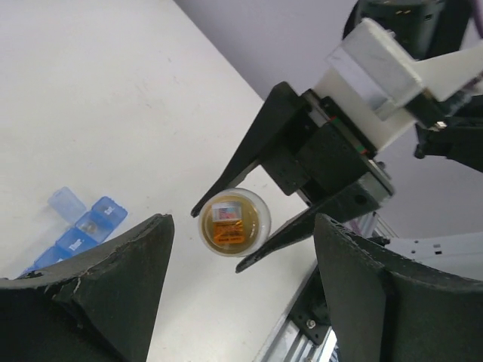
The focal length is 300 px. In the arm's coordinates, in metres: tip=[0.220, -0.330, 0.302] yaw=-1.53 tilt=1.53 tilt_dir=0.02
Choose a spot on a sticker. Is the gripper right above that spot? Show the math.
Sticker: at (229, 233)
Spot straight below the gripper: (204, 250)
Offset right in the image ≈ 0.009 m
Offset up in the image ≈ 0.009 m
Image right, in the arm's axes = (cos(yaw), sin(yaw)) = (cos(-1.53), sin(-1.53)) = (0.041, -0.999)
Image up, in the arm's axes = (-sin(yaw), cos(yaw)) = (0.999, 0.041)
Move = offset right × image right + offset up × image up = 0.009 × (0.041, -0.999) + 0.009 × (0.999, 0.041) = (0.009, -0.009) m
Goal = tip + move = (0.220, -0.330) + (0.009, -0.009) = (0.229, -0.339) m
Distance to move = √(0.009² + (-0.009)²) = 0.013 m
Lined up (within 0.02 m)? 0.013 < 0.02, so yes
